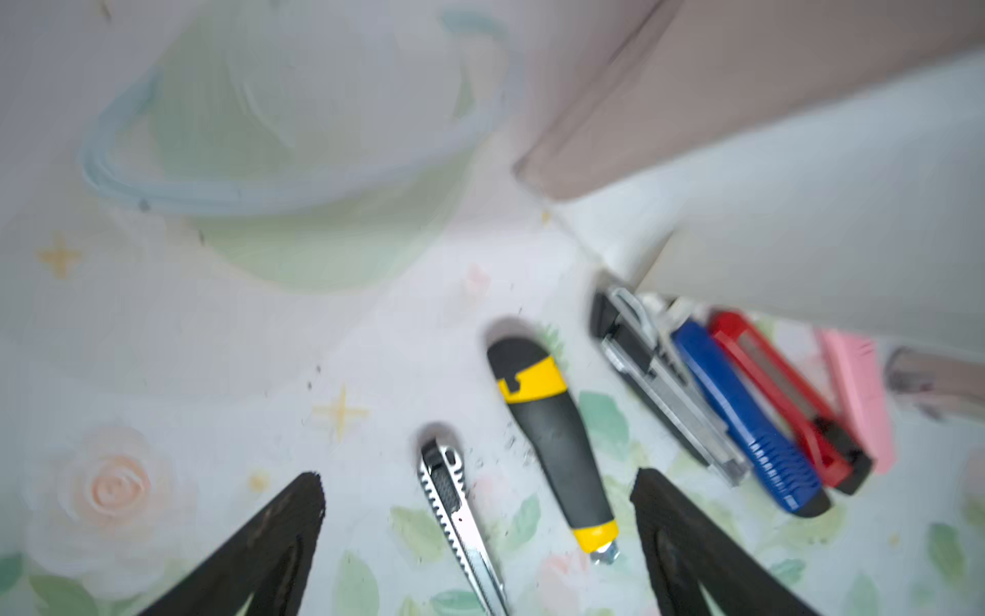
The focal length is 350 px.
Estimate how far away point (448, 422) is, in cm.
22.2
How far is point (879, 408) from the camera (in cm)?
24.2
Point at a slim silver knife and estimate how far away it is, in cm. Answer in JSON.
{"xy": [458, 517], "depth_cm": 21.8}
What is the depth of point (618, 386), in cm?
23.2
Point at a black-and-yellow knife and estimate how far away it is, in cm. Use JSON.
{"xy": [554, 443], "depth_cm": 21.1}
